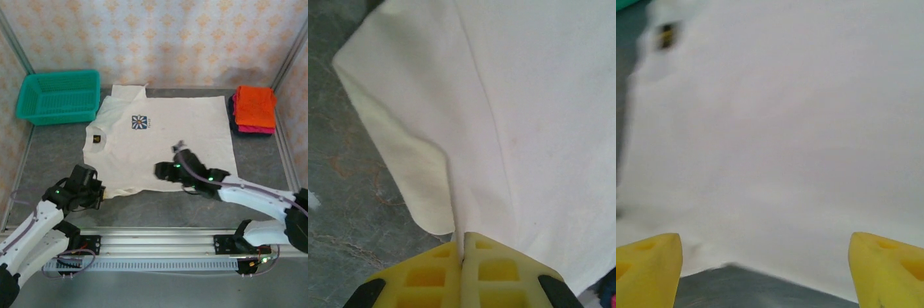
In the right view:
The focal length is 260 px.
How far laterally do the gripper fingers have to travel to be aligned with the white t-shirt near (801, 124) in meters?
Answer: right by 0.034
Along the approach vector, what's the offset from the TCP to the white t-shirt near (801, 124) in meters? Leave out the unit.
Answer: 0.154
